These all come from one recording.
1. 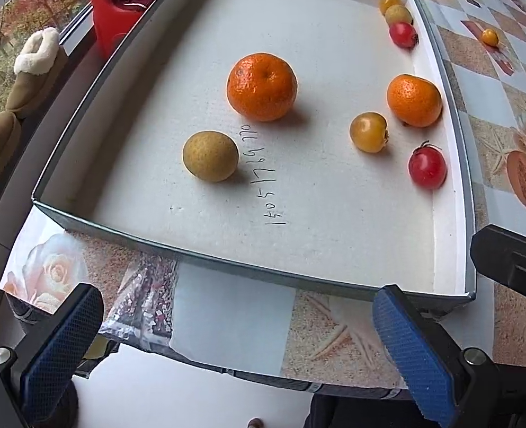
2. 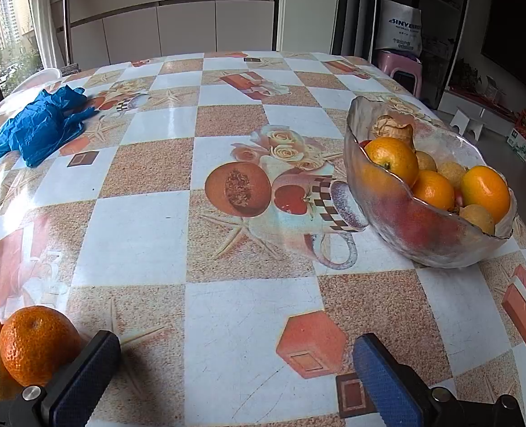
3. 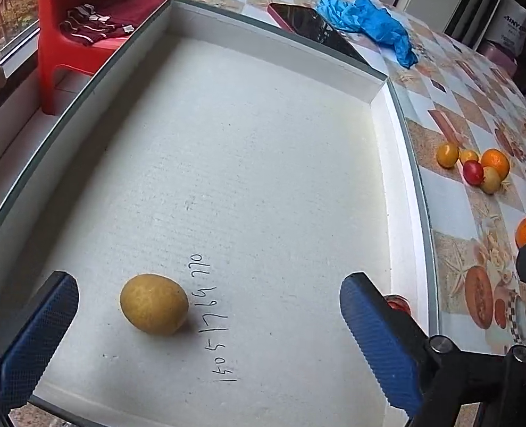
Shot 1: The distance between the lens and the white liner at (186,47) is 213 mm.
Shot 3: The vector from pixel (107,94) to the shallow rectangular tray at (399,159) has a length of 206 mm.
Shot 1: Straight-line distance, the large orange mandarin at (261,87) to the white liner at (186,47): 96 mm.
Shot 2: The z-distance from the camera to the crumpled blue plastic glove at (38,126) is 191 mm.
